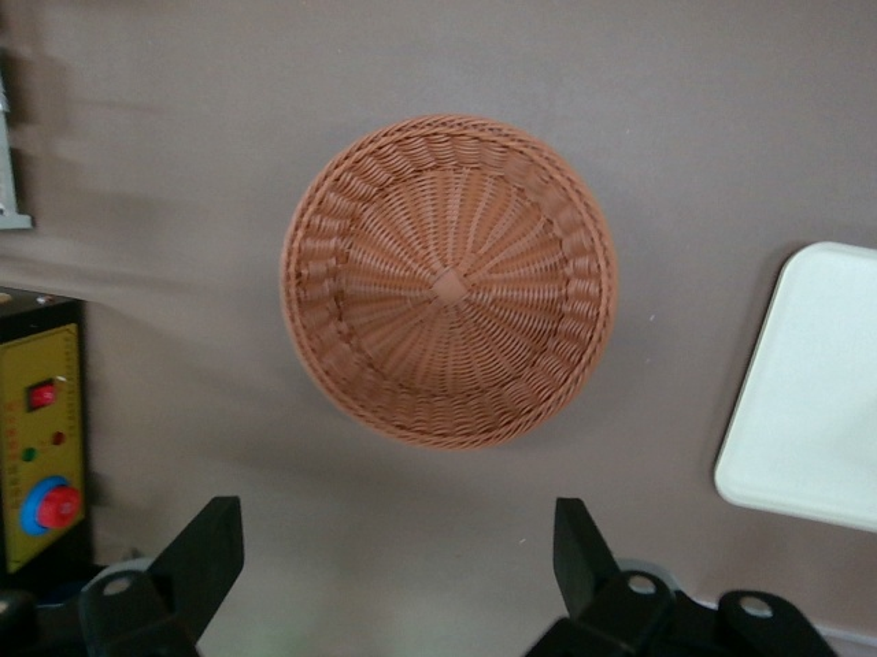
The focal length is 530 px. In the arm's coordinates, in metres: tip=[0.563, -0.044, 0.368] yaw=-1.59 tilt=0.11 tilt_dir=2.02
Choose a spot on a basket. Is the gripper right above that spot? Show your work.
Basket: pixel (451, 281)
Spot straight below the gripper: (462, 311)
Gap right in the picture ≈ -0.010 m
Gap up in the picture ≈ 0.029 m
Picture right, in the arm's axes = (cos(yaw), sin(yaw)) = (cos(-1.59), sin(-1.59)) = (-0.019, -1.000)
Picture up, in the arm's axes = (-sin(yaw), cos(yaw)) = (1.000, -0.019)
Move = gap right * picture right + gap up * picture up = -0.010 * (-0.019, -1.000) + 0.029 * (1.000, -0.019) = (0.029, 0.009) m
New position = tip + move = (0.563, -0.044) + (0.029, 0.009) = (0.592, -0.035) m
Length of the move = sqrt(0.029^2 + 0.009^2) = 0.030 m
Lined up (within 0.02 m)? 0.030 >= 0.02, so no
